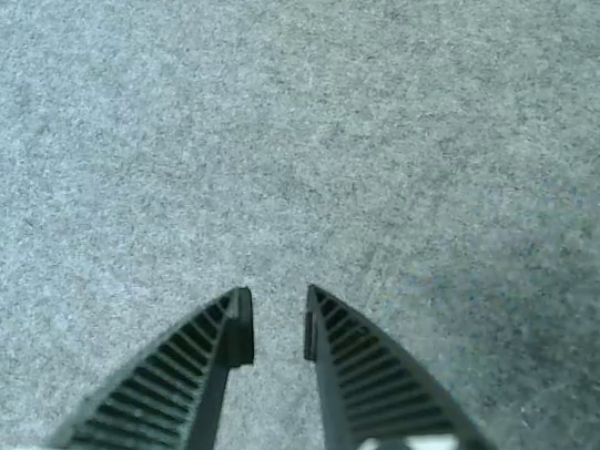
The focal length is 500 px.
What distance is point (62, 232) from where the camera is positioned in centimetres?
32.4

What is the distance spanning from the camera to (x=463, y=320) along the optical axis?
282 mm

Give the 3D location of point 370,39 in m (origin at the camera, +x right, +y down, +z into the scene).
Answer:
(0.049, -0.127, 0.346)

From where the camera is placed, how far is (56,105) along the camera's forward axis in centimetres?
35.7

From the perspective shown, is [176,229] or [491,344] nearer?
[491,344]

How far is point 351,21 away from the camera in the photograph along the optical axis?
0.352m

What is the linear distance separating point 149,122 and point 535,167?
0.251 m

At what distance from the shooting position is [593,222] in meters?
0.292

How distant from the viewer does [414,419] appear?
82 millimetres

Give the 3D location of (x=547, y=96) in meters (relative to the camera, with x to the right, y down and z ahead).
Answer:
(0.154, -0.080, 0.319)

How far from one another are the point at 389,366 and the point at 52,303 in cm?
27.7

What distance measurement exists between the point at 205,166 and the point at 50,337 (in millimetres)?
143

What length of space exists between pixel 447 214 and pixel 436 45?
0.119 metres

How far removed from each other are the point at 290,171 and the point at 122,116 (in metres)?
0.128

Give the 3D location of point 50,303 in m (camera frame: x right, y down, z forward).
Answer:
(-0.157, 0.049, 0.310)

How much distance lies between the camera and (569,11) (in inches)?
13.21

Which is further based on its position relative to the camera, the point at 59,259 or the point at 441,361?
the point at 59,259

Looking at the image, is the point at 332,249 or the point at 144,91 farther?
the point at 144,91

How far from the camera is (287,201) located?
0.316 m

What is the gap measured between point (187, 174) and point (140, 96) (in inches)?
2.88

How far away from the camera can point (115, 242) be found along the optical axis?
1.047 ft
